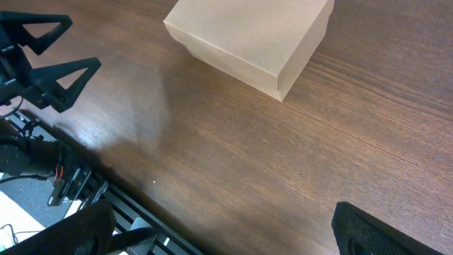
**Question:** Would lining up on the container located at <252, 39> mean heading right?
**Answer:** yes

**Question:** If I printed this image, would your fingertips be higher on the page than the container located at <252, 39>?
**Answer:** no

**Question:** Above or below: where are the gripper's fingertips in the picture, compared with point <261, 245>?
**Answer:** above

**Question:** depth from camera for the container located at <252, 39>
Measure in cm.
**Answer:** 29.5

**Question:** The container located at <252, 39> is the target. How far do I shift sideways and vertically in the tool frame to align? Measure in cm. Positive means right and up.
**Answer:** (3.4, 5.1)

